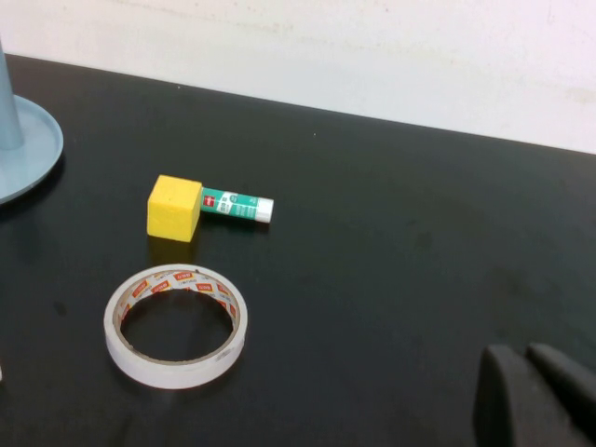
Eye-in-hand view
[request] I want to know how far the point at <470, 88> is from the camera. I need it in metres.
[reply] 0.632 metres
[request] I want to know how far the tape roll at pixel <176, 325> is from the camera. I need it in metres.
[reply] 0.389 metres
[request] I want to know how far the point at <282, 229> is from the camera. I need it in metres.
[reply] 0.484 metres
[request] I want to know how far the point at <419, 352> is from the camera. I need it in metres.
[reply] 0.409 metres
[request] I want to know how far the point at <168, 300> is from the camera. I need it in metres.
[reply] 0.404 metres
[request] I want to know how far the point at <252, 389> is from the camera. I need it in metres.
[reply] 0.361 metres
